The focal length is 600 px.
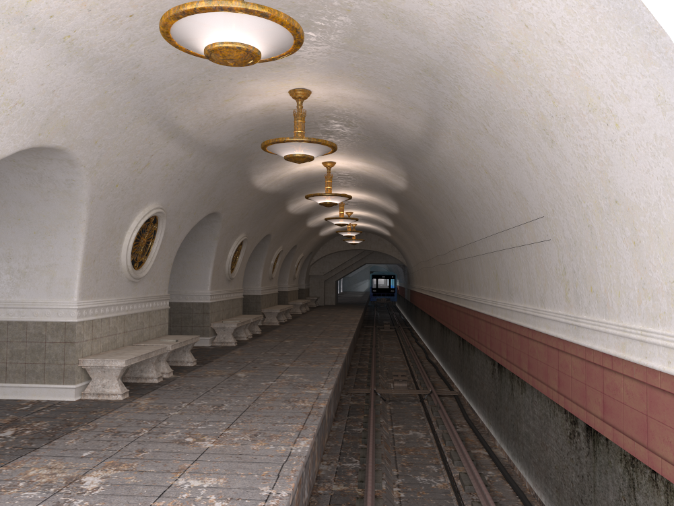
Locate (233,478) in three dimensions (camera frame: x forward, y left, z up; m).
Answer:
(4.62, 0.80, -1.74)

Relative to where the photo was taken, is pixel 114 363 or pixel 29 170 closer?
pixel 29 170

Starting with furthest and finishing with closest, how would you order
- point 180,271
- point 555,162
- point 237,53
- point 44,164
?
point 180,271, point 44,164, point 555,162, point 237,53

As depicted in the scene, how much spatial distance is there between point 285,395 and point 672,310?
5239 mm

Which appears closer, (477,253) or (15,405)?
(15,405)

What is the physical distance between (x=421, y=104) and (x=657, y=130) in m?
3.88

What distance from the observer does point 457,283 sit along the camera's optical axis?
13407 mm

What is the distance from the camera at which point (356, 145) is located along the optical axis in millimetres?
10844

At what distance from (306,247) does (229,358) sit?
1580 centimetres

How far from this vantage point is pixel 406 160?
1038 cm

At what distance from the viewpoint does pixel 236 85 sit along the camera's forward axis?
288 inches

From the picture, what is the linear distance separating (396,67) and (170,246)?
5812 mm

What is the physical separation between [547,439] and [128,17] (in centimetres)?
611

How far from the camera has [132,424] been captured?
247 inches

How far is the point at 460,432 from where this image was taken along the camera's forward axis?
10.0 metres

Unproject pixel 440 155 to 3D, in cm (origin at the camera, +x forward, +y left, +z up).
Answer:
(853, -147, 139)

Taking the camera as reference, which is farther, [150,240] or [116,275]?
[150,240]

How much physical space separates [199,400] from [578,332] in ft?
15.0

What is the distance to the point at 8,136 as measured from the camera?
528cm

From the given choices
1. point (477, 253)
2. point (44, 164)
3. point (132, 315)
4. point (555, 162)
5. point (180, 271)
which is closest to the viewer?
point (555, 162)

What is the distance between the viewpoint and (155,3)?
5045 millimetres

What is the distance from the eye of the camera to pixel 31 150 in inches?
246

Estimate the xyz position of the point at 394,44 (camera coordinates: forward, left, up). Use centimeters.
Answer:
(568, -55, 199)
